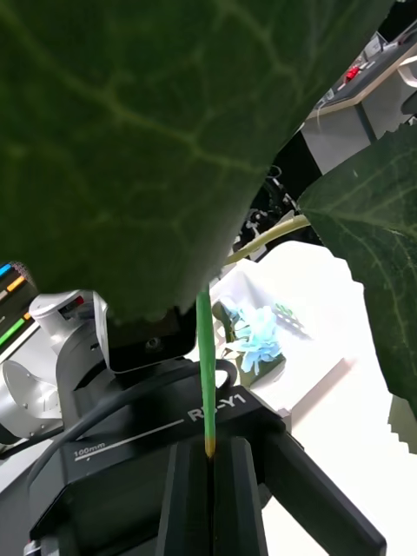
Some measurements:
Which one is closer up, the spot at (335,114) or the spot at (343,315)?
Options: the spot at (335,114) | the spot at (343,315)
the spot at (343,315)
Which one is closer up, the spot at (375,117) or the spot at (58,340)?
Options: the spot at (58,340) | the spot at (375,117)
the spot at (58,340)
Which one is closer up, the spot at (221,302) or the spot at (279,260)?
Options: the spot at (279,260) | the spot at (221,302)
the spot at (221,302)
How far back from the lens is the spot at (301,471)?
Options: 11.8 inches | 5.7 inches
5.7 inches
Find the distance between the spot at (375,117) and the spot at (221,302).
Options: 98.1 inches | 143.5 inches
98.1 inches
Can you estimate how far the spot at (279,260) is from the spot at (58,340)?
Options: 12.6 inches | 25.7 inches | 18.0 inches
25.7 inches
